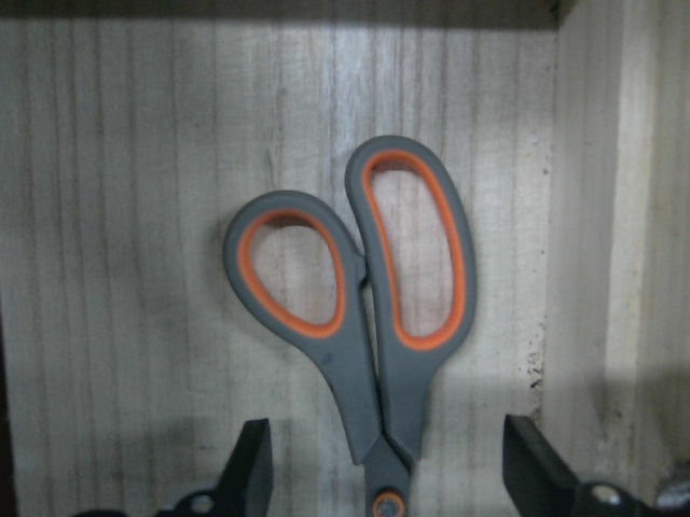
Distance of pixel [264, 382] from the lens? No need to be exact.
Approximately 17 centimetres.

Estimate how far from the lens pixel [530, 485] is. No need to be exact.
Approximately 13 centimetres.

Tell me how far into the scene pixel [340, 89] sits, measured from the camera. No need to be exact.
Approximately 16 centimetres.

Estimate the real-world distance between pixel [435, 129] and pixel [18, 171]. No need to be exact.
Approximately 14 centimetres.

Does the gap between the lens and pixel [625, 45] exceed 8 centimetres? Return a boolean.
True

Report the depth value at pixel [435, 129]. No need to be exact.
Approximately 16 centimetres.

